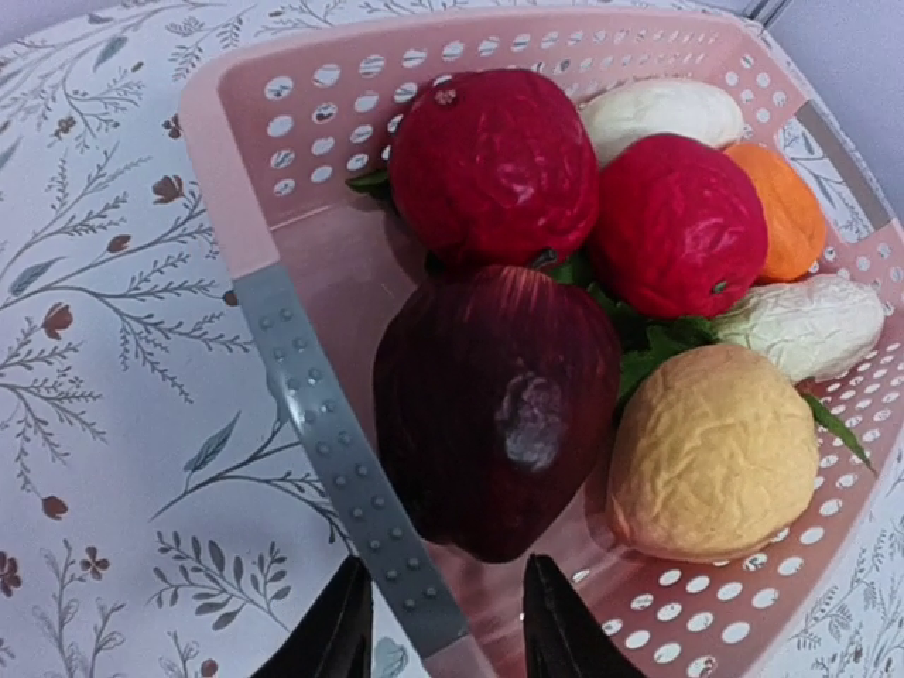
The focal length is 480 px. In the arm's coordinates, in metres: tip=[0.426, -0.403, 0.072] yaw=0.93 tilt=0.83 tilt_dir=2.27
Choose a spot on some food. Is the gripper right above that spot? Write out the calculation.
Food: at (716, 448)
Going straight down, the gripper lands at: (448, 576)
Offset right in the picture ≈ 0.080 m
Offset up in the picture ≈ 0.026 m
Picture right, in the arm's axes = (cos(yaw), sin(yaw)) = (cos(0.93), sin(0.93)) = (0.598, 0.802)
Picture up, in the arm's axes = (-sin(yaw), cos(yaw)) = (-0.802, 0.598)
Move = offset right · picture right + offset up · picture up = 0.080 · (0.598, 0.802) + 0.026 · (-0.802, 0.598) = (0.027, 0.080) m
New position = tip + move = (0.426, -0.403) + (0.027, 0.080) = (0.453, -0.323) m
Distance to move = √(0.027² + 0.080²) = 0.084 m
Lined up (within 0.02 m)? 0.084 ≥ 0.02, so no
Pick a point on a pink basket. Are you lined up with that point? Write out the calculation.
Pink basket: at (293, 116)
Going straight down, the gripper lands at: (448, 576)
Offset right in the picture ≈ -0.048 m
Offset up in the picture ≈ 0.129 m
Picture right, in the arm's axes = (cos(yaw), sin(yaw)) = (cos(0.93), sin(0.93)) = (0.598, 0.802)
Picture up, in the arm's axes = (-sin(yaw), cos(yaw)) = (-0.802, 0.598)
Move = offset right · picture right + offset up · picture up = -0.048 · (0.598, 0.802) + 0.129 · (-0.802, 0.598) = (-0.132, 0.039) m
New position = tip + move = (0.426, -0.403) + (-0.132, 0.039) = (0.294, -0.364) m
Distance to move = √((-0.132)² + 0.039²) = 0.138 m
Lined up (within 0.02 m)? 0.138 ≥ 0.02, so no
